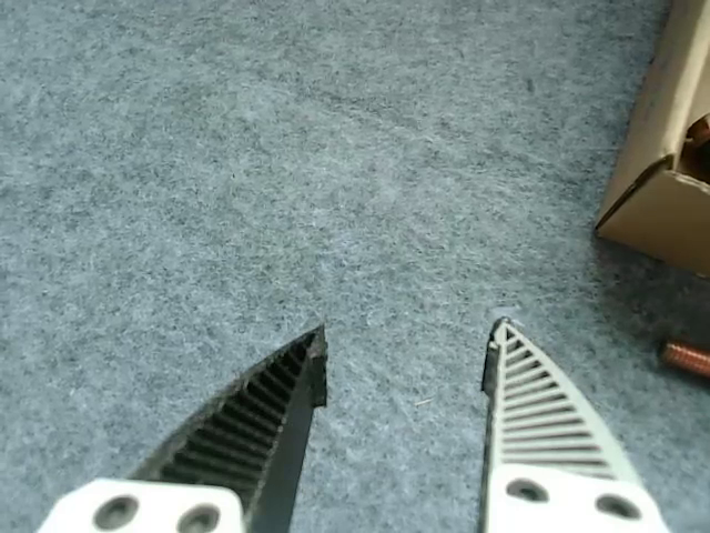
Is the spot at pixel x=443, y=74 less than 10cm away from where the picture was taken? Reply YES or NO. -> NO
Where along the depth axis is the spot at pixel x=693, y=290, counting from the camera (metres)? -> 0.177m
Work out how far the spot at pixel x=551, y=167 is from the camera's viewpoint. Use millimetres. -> 198mm
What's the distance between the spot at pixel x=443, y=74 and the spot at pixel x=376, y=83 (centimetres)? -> 2.9cm
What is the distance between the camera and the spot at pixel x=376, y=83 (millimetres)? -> 217mm
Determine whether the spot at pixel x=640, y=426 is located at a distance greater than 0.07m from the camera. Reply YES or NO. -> YES
